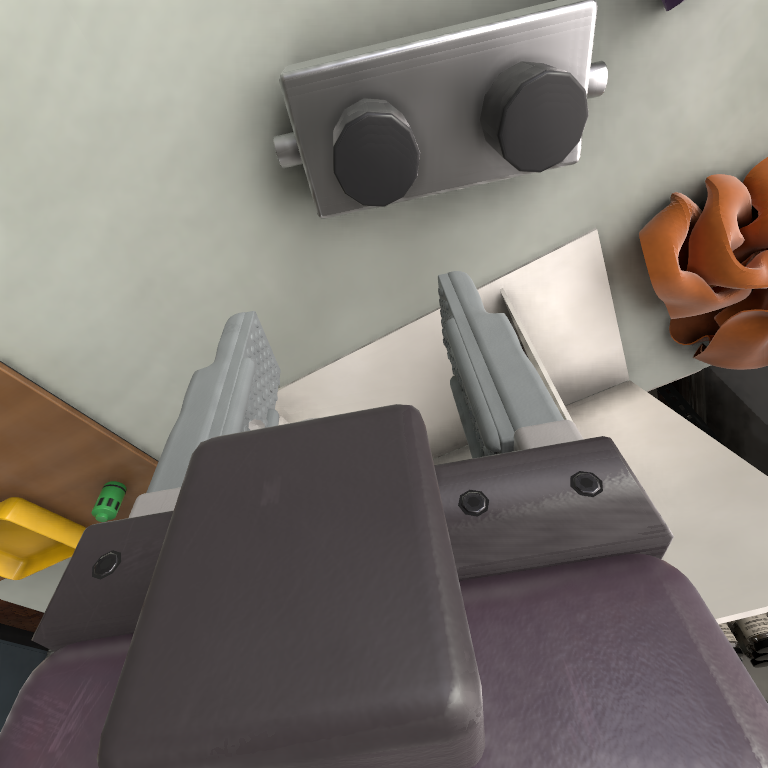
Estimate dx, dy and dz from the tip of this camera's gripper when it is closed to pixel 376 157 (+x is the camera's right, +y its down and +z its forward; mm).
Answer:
(7, -92, 59)

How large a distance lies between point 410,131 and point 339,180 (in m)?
0.042

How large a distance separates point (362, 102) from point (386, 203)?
51 mm

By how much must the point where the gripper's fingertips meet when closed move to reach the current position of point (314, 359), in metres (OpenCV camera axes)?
(-0.055, -0.002, 0.253)

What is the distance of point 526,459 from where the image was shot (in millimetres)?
73

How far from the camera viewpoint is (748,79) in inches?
11.21

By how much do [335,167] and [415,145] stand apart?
41 mm

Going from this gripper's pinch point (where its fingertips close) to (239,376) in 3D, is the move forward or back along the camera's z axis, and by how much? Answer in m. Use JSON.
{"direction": "back", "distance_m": 0.035}

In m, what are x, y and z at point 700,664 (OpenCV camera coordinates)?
(0.035, 0.031, 0.048)

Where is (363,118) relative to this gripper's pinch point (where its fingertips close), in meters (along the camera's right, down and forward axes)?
(0.001, -0.104, 0.047)

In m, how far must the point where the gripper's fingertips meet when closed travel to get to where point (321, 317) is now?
0.230

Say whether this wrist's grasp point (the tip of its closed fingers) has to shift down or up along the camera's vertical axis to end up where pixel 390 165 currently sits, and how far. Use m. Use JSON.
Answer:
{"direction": "up", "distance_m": 0.089}

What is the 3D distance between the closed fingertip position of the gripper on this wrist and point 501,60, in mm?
186

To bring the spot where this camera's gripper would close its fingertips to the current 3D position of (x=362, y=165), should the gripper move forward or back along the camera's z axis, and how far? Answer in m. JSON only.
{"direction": "forward", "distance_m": 0.061}

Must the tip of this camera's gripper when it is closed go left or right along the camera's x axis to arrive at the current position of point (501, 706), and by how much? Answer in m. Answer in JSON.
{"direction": "right", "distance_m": 0.024}

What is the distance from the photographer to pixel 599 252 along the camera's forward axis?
0.357 metres

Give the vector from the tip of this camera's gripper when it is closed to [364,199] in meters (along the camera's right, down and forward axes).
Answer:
(0.001, -0.076, 0.072)

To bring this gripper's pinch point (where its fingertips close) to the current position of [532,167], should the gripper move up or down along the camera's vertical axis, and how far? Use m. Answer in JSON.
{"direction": "up", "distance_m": 0.092}

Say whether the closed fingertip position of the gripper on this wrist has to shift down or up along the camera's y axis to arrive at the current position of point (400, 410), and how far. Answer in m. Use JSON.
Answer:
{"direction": "down", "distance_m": 0.025}

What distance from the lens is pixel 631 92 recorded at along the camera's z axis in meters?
0.284
